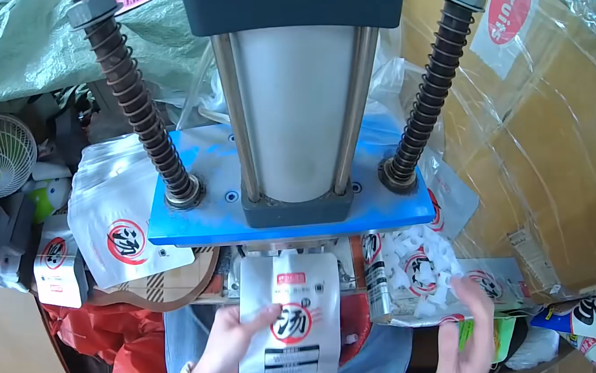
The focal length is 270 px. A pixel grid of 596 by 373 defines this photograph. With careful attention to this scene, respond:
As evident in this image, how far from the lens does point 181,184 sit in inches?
7.58

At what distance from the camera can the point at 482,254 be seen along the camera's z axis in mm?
290

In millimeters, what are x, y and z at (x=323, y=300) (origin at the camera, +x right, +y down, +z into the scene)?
(35, 141, 320)

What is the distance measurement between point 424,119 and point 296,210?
0.11 metres

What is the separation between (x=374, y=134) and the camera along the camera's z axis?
0.794 ft

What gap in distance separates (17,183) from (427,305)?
793 mm

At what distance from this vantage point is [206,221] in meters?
0.20

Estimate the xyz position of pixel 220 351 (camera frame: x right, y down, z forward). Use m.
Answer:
(-0.083, 0.187, 0.260)

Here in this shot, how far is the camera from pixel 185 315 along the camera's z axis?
440 millimetres

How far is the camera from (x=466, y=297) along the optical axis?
0.599 ft

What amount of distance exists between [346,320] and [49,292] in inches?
27.45

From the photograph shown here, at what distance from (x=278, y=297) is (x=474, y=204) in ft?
0.88

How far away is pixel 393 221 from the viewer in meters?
0.20

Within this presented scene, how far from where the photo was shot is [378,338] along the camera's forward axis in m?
0.49

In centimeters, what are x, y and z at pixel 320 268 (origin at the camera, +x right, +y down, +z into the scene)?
(3.0, 10.3, 33.5)

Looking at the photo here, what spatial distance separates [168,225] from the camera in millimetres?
195

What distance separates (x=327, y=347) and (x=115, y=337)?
942 millimetres
